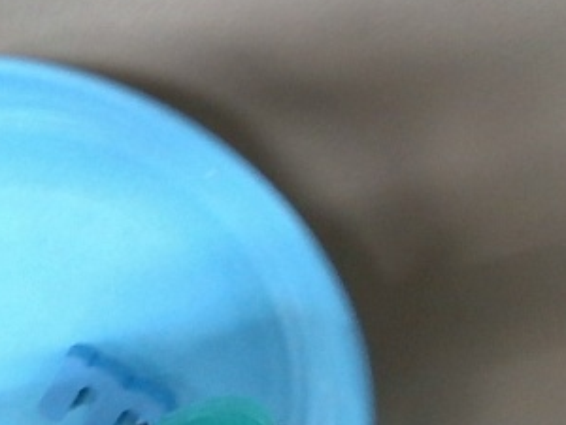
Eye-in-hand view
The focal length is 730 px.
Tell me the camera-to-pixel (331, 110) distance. 19.5 cm
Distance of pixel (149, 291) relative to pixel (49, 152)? 4.7 cm
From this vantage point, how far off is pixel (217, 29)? 18.9 cm
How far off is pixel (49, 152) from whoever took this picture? 19.1 cm
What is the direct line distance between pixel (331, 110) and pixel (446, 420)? 10.0 cm
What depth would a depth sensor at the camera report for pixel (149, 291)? 20.3 cm
